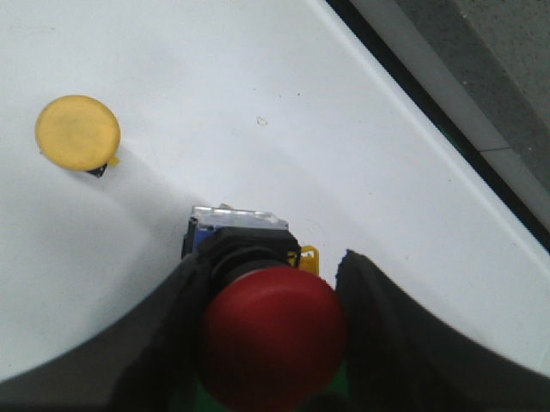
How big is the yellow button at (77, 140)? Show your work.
True size ≈ 3.7 cm
Opposite edges: (77, 95), (77, 170)
Apparent size = 170 - 95 = 75 px
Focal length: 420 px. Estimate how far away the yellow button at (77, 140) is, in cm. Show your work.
Depth = focal length × true size / apparent size = 420 × 3.7 / 75 = 20.7 cm
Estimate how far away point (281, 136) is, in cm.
33.2
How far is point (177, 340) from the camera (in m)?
0.09
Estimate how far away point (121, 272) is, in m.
0.28
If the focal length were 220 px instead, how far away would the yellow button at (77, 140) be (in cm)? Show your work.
Depth = focal length × true size / apparent size = 220 × 3.7 / 75 = 10.9 cm
